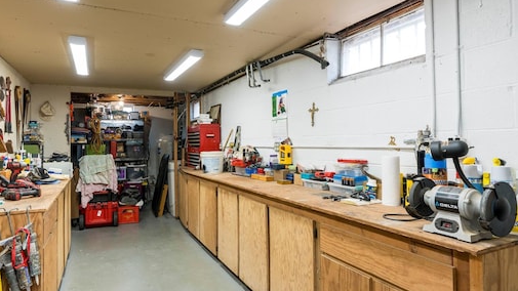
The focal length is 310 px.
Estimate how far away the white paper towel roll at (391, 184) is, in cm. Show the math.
Opposite edges: (391, 155), (391, 206)
True size ≈ 32.1 cm
Size in the image = 206 − 155 = 51 px
Depth = focal length × true size ÷ size in the image = 310 × 32.1 ÷ 51 = 195.1 cm
